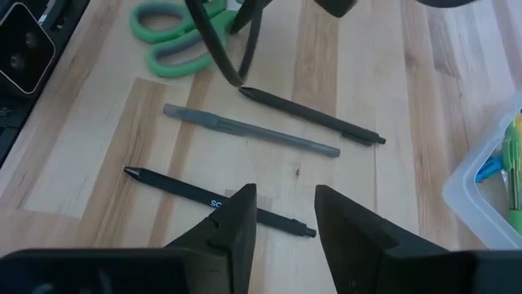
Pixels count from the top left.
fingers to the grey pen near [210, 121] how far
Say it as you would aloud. twelve centimetres
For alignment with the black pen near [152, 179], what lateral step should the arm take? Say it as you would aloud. nine centimetres to the left
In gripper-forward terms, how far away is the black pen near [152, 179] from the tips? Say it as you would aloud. seven centimetres
